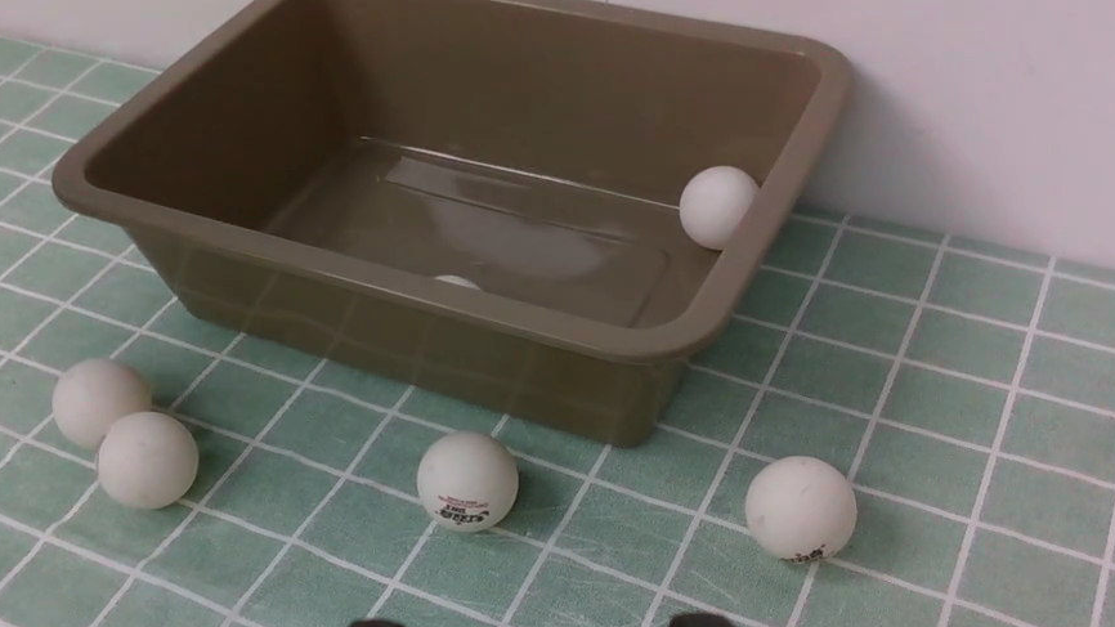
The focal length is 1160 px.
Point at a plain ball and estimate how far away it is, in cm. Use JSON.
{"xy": [798, 498], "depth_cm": 42.7}
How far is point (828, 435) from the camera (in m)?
0.494
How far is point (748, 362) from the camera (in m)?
0.528
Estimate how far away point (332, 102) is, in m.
0.657
